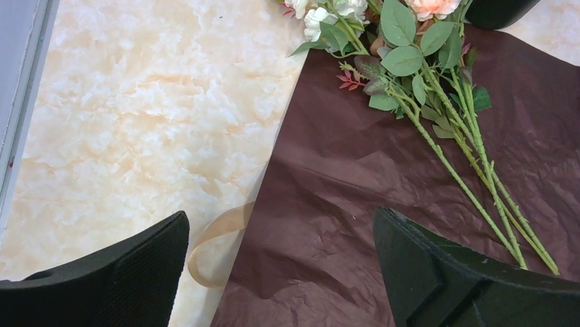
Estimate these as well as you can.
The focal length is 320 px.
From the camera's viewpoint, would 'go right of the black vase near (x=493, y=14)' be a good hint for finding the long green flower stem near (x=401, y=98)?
No
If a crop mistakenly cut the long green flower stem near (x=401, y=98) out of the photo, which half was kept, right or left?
Left
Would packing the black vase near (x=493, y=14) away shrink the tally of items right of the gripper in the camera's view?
Yes
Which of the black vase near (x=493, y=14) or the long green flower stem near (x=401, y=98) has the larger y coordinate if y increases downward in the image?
The long green flower stem
